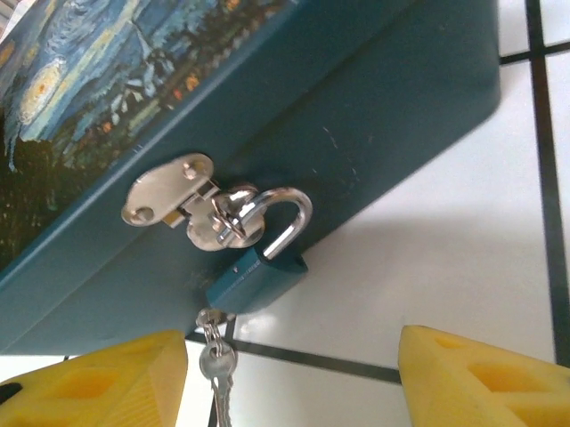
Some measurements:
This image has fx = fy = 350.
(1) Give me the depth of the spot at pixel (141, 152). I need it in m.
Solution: 0.066 meters.
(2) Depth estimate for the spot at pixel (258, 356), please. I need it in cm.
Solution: 12.1 centimeters.
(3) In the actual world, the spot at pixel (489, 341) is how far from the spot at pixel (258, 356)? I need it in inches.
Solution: 2.8 inches.
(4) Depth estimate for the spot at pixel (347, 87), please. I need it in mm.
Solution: 77 millimeters.
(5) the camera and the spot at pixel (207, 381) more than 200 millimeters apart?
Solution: Nope.
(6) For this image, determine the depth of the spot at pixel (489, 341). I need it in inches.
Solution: 3.5 inches.
